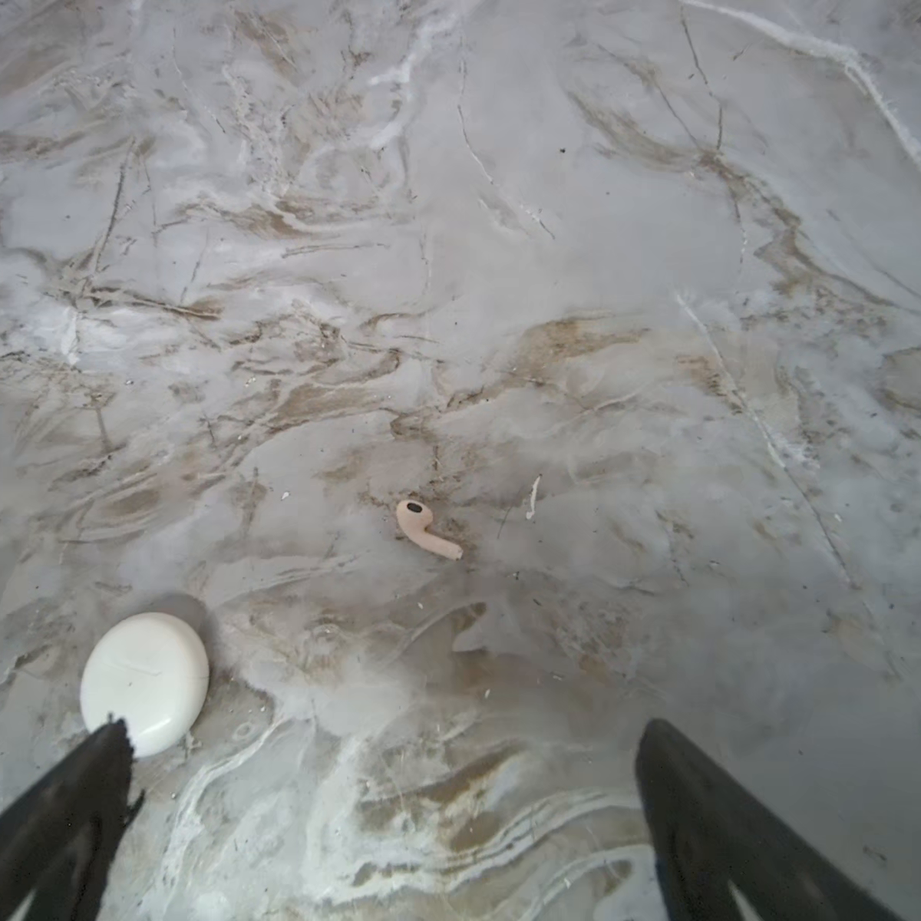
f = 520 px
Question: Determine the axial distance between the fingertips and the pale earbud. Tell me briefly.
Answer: Roughly 12.0 cm.

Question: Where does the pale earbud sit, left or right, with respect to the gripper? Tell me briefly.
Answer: From what I can see, right.

